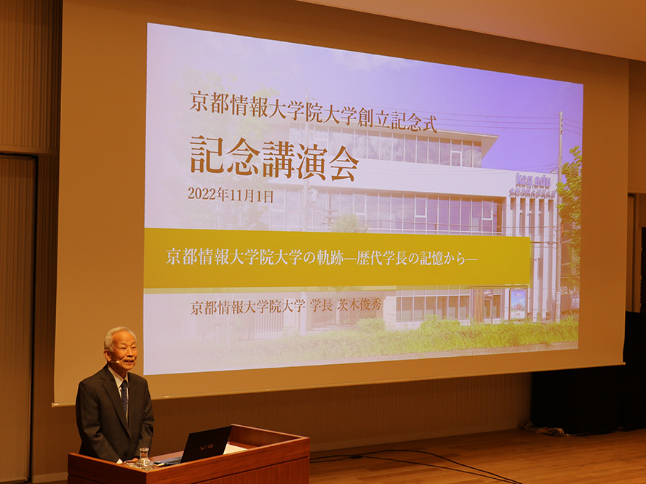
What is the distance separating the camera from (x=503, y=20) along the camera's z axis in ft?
16.4

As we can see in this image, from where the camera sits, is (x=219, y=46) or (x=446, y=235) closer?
(x=219, y=46)

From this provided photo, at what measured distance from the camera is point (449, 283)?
17.0ft

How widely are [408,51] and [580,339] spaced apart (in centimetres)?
292

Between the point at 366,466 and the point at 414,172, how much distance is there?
2.26m

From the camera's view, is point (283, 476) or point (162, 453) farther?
point (162, 453)

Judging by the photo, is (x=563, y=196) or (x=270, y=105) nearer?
(x=270, y=105)

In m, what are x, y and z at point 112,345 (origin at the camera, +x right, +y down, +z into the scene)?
(-0.92, 0.45, 2.89)

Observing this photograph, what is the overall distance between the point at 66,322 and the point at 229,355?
106 cm

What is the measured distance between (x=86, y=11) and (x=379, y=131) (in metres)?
2.15

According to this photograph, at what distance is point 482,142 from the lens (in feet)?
17.4

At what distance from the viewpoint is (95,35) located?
4.01 metres

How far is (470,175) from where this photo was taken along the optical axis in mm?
5301

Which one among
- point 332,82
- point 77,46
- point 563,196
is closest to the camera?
point 77,46

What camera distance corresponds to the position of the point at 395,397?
571 cm

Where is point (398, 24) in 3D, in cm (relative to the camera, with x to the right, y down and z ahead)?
(57, -166, 505)

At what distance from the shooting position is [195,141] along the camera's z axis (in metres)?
4.33

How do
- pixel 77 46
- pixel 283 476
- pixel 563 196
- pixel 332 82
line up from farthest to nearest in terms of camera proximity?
pixel 563 196
pixel 332 82
pixel 77 46
pixel 283 476

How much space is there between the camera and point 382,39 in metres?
4.97

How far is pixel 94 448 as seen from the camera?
2788 millimetres

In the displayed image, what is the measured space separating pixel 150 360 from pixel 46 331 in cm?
84

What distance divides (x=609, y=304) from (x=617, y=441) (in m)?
1.22

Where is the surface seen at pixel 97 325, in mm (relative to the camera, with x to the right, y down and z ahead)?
(-1384, 511, 4045)
